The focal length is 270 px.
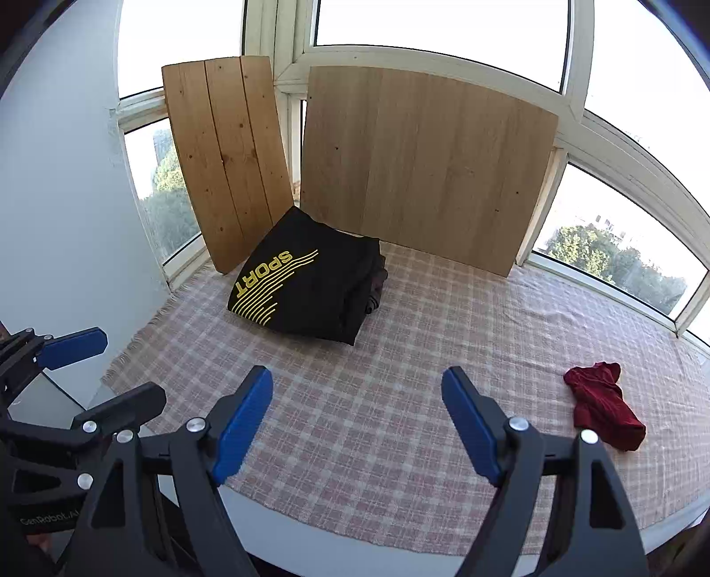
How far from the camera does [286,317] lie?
0.415 m

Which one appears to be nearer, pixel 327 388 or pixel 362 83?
pixel 327 388

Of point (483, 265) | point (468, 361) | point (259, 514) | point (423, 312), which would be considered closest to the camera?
point (259, 514)

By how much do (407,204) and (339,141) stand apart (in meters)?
0.207

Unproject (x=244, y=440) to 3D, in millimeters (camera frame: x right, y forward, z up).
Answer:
(-38, 79, -49)

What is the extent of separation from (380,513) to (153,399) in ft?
0.954

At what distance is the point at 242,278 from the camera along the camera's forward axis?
0.443 metres

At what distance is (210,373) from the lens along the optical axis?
1.216 feet

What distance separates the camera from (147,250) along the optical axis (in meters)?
0.384

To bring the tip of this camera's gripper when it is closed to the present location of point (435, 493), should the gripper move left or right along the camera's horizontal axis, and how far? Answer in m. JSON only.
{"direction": "right", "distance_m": 0.101}

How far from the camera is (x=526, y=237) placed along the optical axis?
0.589m

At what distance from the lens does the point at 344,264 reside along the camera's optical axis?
1.513 ft

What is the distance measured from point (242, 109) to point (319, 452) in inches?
24.11

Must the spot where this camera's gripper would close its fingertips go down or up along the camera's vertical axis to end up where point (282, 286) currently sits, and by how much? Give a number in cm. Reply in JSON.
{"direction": "up", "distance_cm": 5.6}

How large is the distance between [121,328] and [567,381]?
835 mm

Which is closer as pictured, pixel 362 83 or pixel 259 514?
pixel 259 514

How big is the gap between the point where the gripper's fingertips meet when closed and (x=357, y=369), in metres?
0.281

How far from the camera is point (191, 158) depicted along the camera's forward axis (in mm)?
371

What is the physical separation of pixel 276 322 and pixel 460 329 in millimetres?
317

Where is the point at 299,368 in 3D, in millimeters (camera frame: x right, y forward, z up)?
(-84, 395, -105)

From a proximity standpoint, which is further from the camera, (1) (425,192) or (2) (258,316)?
(1) (425,192)

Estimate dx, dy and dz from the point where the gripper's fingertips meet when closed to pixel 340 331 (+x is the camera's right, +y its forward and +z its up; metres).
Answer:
(-0.022, 0.250, -0.010)

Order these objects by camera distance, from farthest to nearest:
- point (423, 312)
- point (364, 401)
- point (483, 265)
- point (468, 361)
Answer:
point (483, 265)
point (423, 312)
point (468, 361)
point (364, 401)

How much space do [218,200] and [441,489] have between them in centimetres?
60.3

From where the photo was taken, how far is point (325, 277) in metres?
0.443

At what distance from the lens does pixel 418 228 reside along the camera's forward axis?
59.6cm

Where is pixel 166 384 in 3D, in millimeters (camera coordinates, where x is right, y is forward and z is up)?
(-300, 345, -138)
